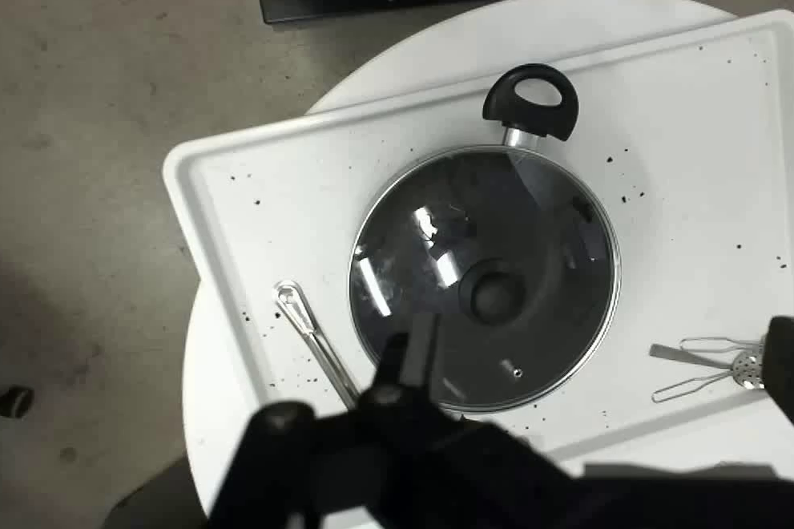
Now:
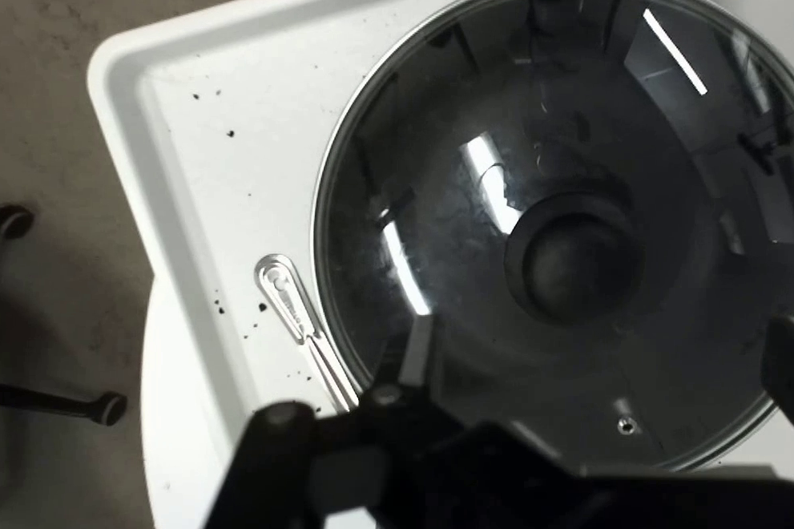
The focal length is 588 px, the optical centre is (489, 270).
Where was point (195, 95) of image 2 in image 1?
[232, 177]
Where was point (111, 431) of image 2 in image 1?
[18, 424]
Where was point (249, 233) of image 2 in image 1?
[270, 266]
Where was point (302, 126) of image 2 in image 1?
[306, 196]
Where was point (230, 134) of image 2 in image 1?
[257, 202]
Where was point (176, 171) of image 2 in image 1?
[217, 226]
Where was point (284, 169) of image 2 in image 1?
[293, 224]
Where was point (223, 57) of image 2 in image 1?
[252, 152]
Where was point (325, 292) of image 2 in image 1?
[353, 310]
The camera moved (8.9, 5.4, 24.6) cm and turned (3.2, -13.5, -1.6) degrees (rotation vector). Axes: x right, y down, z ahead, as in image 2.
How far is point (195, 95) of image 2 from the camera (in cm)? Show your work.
Match in image 1: (232, 177)
Lens distortion: small
Without the rotation = (232, 177) rotated by (-3.2, 13.5, 1.6) degrees = (387, 211)
Parallax in x = 387 - 195 = 192 px
Pixels from centre = 387 - 489 = -102 px
Depth = (focal length * move right - pixels from centre * move ahead) / parallax = (588 * 8.9 - (-102) * 24.6) / 192 = (5233.2 - (-2509.2)) / 192 = 7742.4 / 192 = 40.3 cm
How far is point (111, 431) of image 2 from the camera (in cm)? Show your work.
Match in image 1: (18, 424)
Lens distortion: small
Without the rotation = (18, 424) rotated by (-3.2, 13.5, 1.6) degrees = (204, 426)
Parallax in x = 204 - 111 = 93 px
Pixels from centre = 204 - 489 = -285 px
Depth = (focal length * move right - pixels from centre * move ahead) / parallax = (588 * 8.9 - (-285) * 24.6) / 93 = (5233.2 - (-7011)) / 93 = 12244.2 / 93 = 131.7 cm
